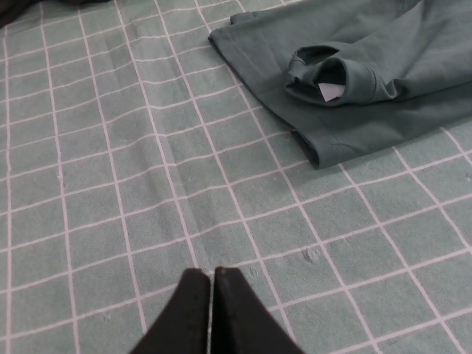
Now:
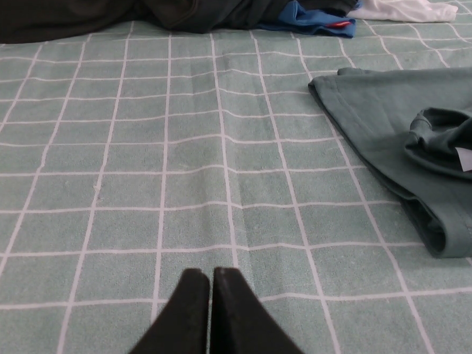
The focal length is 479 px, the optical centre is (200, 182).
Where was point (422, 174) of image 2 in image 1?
[301, 107]
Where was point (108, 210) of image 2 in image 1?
[75, 193]
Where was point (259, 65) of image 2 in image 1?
[164, 26]
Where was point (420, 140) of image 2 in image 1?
[295, 79]
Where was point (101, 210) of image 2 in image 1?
[69, 195]
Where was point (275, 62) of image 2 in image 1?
[177, 19]
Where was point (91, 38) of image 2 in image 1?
[8, 31]
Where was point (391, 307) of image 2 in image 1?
[289, 215]
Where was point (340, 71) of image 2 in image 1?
[232, 18]
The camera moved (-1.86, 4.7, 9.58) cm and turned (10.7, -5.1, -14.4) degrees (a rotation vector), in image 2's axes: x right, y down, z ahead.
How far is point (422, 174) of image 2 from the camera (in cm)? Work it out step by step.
In image 1: (301, 107)
Lens distortion: small
Without the rotation = (301, 107) rotated by (-10.7, 5.1, 14.4) degrees = (350, 229)
Parallax in x = 350 - 422 = -72 px
Pixels from centre = 350 - 200 = 150 px
Depth = (focal length × move right - pixels from centre × move ahead) / parallax = (479 × (-1.86) - 150 × 9.58) / (-72) = (-890.94 - 1437) / (-72) = -2327.94 / (-72) = 32.3 cm
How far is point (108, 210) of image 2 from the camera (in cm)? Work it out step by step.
In image 1: (75, 193)
Lens distortion: small
Without the rotation = (75, 193) rotated by (-10.7, 5.1, 14.4) degrees = (108, 256)
Parallax in y = 256 - 210 = 46 px
Pixels from centre = 256 - 182 = 74 px
Depth = (focal length × move down - pixels from centre × move ahead) / parallax = (479 × 4.7 - 74 × 9.58) / 46 = (2251.3 - 708.92) / 46 = 1542.38 / 46 = 33.5 cm
